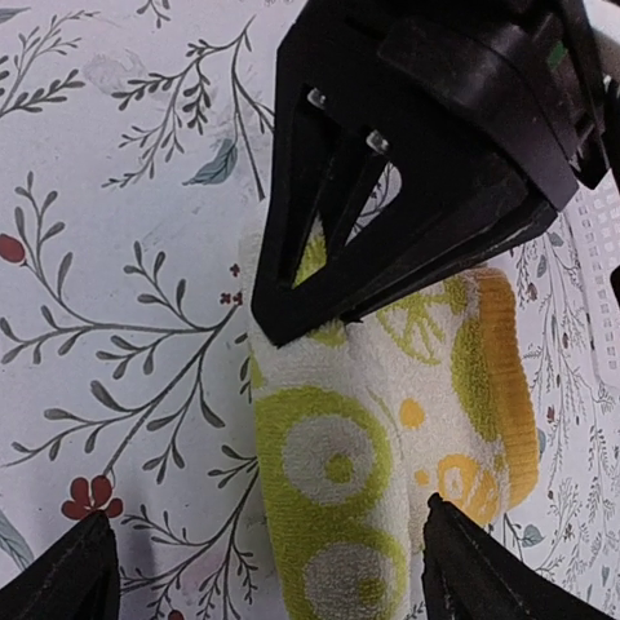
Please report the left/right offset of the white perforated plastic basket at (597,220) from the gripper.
23.8 centimeters right
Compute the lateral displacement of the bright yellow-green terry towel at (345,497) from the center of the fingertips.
1.9 centimeters right
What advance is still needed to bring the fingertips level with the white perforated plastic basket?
18.9 centimeters
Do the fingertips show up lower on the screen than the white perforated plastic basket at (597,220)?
yes
